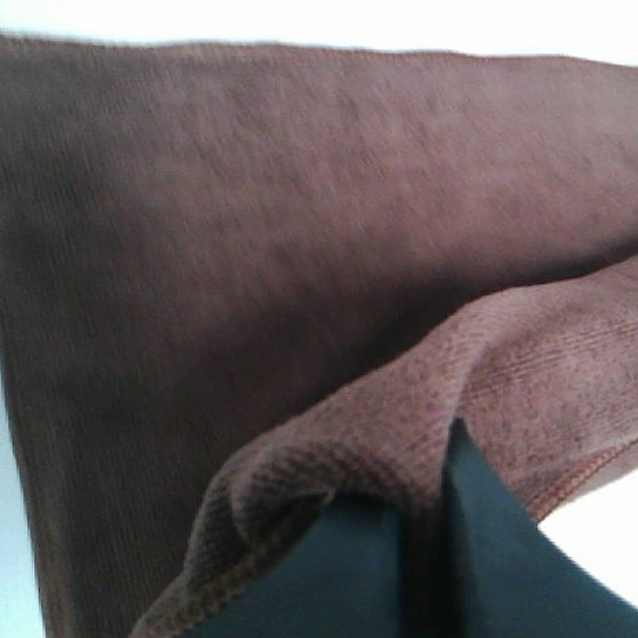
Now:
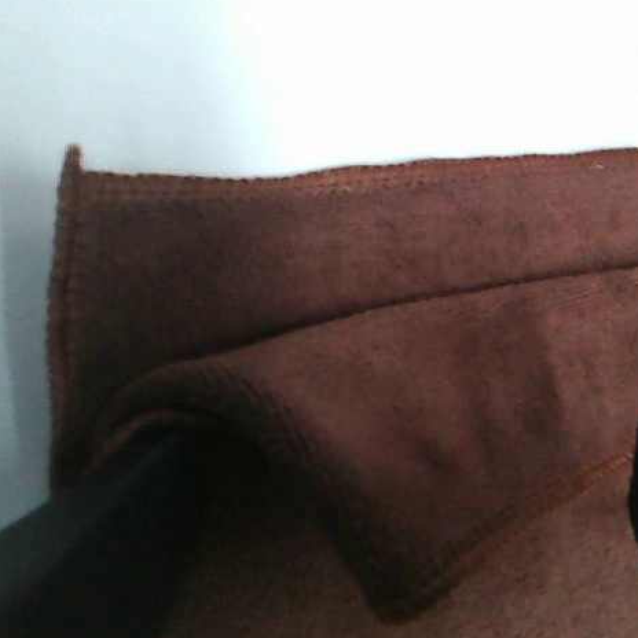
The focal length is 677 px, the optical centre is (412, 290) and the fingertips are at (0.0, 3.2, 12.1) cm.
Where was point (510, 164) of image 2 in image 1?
[342, 55]
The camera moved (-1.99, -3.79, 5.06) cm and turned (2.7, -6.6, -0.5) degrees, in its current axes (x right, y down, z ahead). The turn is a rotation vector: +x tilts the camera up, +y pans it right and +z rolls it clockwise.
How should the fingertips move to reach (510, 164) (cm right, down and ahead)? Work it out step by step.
Match in image 1: (342, 55)
Lens distortion: small
Without the rotation = (342, 55) rotated by (-2.7, 6.6, 0.5) degrees = (423, 91)
Disparity in x = 423 - 510 = -87 px
Pixels from centre = 423 - 412 = 11 px
Depth = (focal length * move right - pixels from centre * move ahead) / disparity = (677 * (-1.99) - 11 * 5.06) / (-87) = (-1347.23 - 55.66) / (-87) = -1402.89 / (-87) = 16.1 cm
Right of the camera = (x - centre x) * depth / focal length = (510 - 412) * 16.1 / 677 = 2.3 cm
Down from the camera = (y - centre y) * depth / focal length = (164 - 290) * 16.1 / 677 = -3.0 cm
From the fingertips = (right, down, depth) - fingertips = (2.3, -3.0, 16.1) - (0.0, 3.2, 12.1) = (2.3, -6.2, 4.0) cm
If I closed now, would that point be between the fingertips? no
